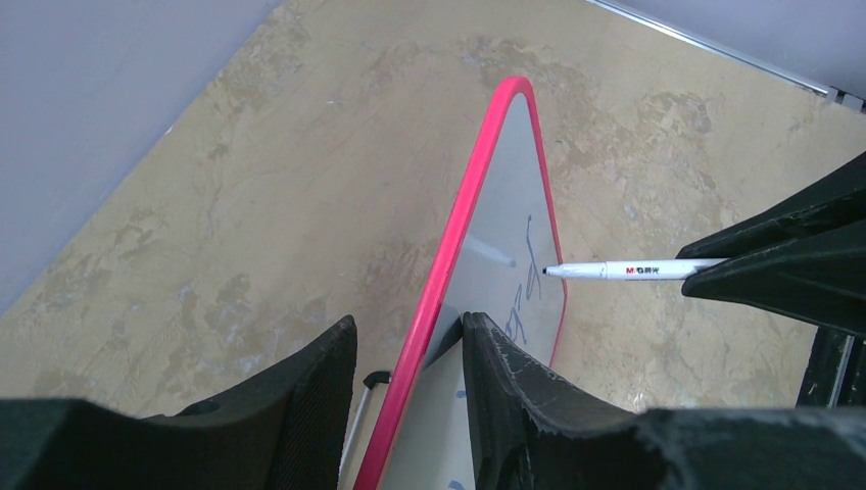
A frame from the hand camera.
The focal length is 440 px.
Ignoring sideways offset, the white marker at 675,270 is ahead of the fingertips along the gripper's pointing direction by 5.0 cm.
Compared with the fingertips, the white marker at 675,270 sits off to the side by 12.1 cm to the right.
